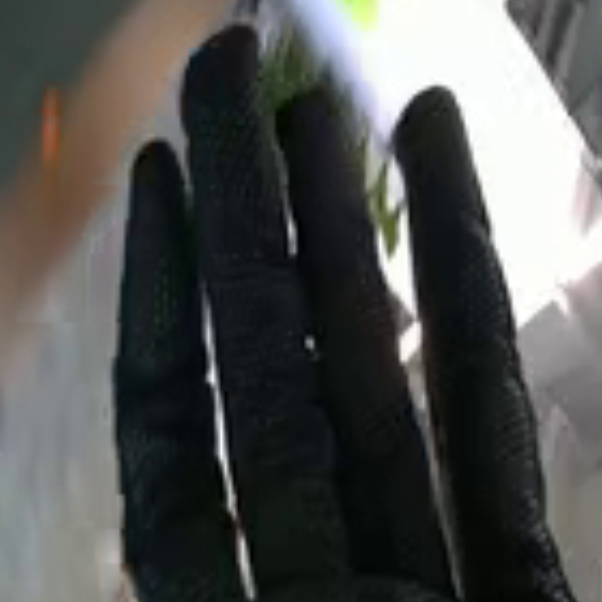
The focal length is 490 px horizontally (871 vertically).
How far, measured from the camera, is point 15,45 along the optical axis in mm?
333

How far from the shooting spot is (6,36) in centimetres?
32.5

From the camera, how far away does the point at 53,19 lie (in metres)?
0.354

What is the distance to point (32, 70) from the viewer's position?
356 mm
